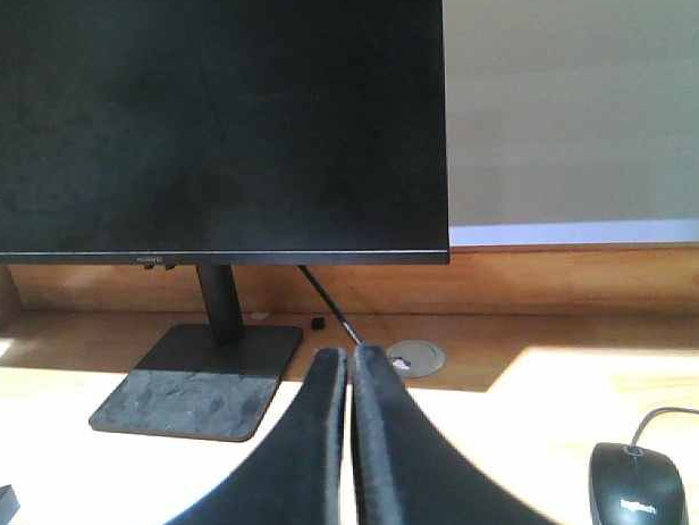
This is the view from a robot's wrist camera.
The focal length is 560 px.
[request] how far away is pixel 518,392 from the camera in this shot
Use m. Number only.
[reply] 0.543
[request] what is distance of pixel 55,43 to the camera
Use m. Number only.
[reply] 0.453
[request] Along the viewing direction, how far away is pixel 530,478? Use m. Number only.
[reply] 0.451
